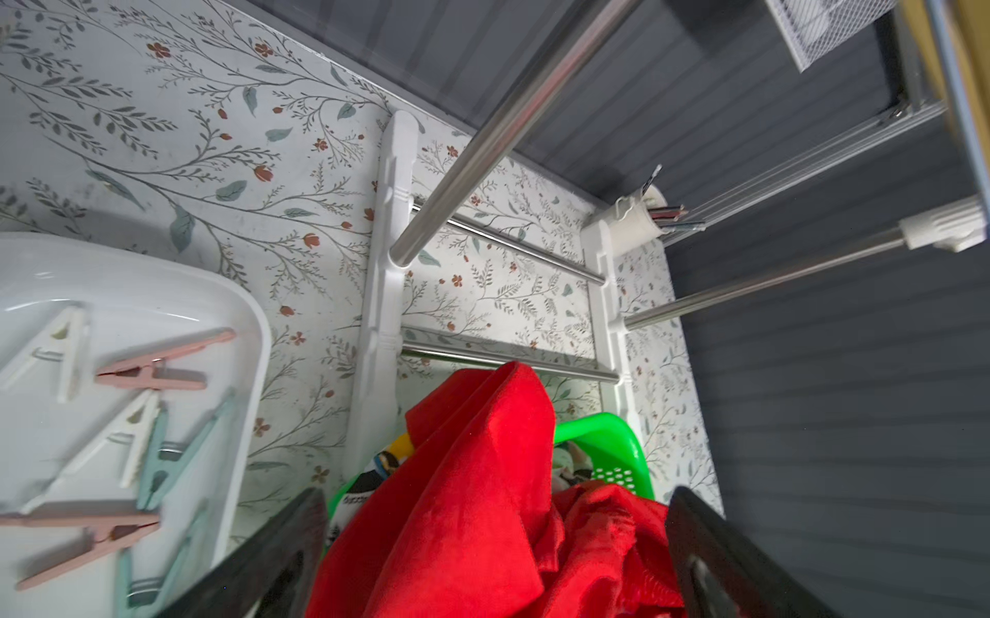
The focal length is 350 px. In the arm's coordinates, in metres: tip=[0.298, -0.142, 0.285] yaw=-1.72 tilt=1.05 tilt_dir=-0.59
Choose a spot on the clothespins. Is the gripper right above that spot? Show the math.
Clothespins: at (148, 367)
Going straight down, the gripper lands at: (337, 491)
Gap right in the picture ≈ -0.119 m
Gap up in the picture ≈ 0.073 m
Picture right, in the arm's axes = (cos(yaw), sin(yaw)) = (cos(-1.72), sin(-1.72)) = (-0.149, -0.989)
Picture up, in the arm's axes = (-sin(yaw), cos(yaw)) = (0.989, -0.149)
Move = gap right * picture right + gap up * picture up = -0.119 * (-0.149, -0.989) + 0.073 * (0.989, -0.149) = (0.090, 0.107) m
New position = tip + move = (0.298, -0.142) + (0.090, 0.107) = (0.388, -0.035) m
Length of the move = sqrt(0.090^2 + 0.107^2) = 0.140 m
Lined up (within 0.02 m)? 0.140 >= 0.02, so no
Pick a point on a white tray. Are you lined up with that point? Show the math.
White tray: at (251, 343)
Going straight down, the gripper lands at: (337, 491)
Gap right in the picture ≈ -0.064 m
Gap up in the picture ≈ 0.097 m
Picture right, in the arm's axes = (cos(yaw), sin(yaw)) = (cos(-1.72), sin(-1.72)) = (-0.149, -0.989)
Picture up, in the arm's axes = (-sin(yaw), cos(yaw)) = (0.989, -0.149)
Move = gap right * picture right + gap up * picture up = -0.064 * (-0.149, -0.989) + 0.097 * (0.989, -0.149) = (0.105, 0.049) m
New position = tip + move = (0.298, -0.142) + (0.105, 0.049) = (0.403, -0.093) m
Length of the move = sqrt(0.105^2 + 0.049^2) = 0.116 m
Lined up (within 0.02 m)? 0.116 >= 0.02, so no
